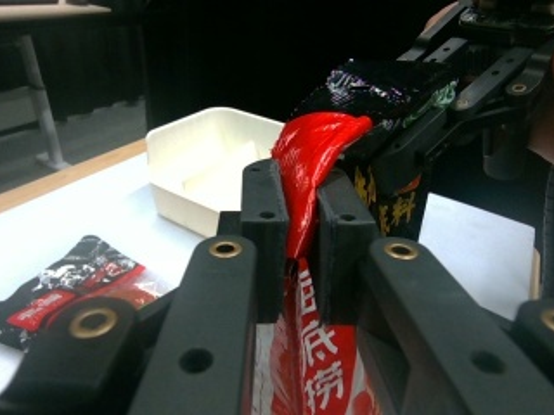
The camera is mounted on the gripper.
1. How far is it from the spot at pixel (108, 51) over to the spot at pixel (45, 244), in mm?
about 2265 mm
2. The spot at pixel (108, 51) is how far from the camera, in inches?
about 88.3 in
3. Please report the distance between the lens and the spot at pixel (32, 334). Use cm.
about 26.6 cm
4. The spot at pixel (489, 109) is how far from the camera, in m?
about 0.164 m
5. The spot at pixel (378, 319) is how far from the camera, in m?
about 0.071 m
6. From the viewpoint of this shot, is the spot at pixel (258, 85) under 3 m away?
yes
